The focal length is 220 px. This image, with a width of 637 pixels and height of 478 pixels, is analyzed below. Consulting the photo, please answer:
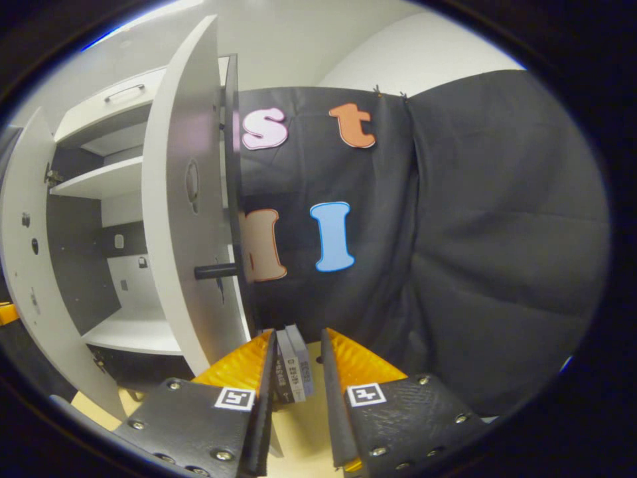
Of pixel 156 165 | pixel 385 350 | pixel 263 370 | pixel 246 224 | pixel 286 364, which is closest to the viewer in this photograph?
pixel 156 165

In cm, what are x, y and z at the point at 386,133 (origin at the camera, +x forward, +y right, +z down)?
(51.7, 19.9, -33.3)

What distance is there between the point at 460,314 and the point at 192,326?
0.547 metres

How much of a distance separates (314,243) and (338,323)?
25.4cm

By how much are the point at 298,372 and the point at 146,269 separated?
0.404m

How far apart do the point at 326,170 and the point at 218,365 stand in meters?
0.493

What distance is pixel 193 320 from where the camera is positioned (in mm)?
71

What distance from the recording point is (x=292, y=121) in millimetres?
494

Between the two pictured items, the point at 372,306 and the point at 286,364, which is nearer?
the point at 286,364

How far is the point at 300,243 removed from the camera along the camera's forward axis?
491 mm

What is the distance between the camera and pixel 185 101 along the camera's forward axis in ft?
0.227

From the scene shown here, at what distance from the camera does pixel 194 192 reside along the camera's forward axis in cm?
9.9

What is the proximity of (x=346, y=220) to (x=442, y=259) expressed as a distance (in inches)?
10.62

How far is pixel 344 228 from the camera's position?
0.503 m

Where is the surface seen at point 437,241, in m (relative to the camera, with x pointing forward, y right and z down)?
(0.486, 0.304, 0.005)

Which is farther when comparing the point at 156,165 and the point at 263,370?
the point at 263,370

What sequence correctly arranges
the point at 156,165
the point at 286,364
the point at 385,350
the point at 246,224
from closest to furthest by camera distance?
the point at 156,165 → the point at 286,364 → the point at 246,224 → the point at 385,350

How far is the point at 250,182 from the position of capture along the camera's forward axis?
1.521ft

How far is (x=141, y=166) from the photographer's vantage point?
19.9 centimetres

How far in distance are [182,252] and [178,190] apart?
0.030 m

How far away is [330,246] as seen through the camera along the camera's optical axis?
19.70 inches

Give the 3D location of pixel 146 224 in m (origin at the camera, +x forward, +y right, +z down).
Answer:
(0.058, -0.060, -0.006)

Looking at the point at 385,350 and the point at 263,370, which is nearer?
the point at 263,370
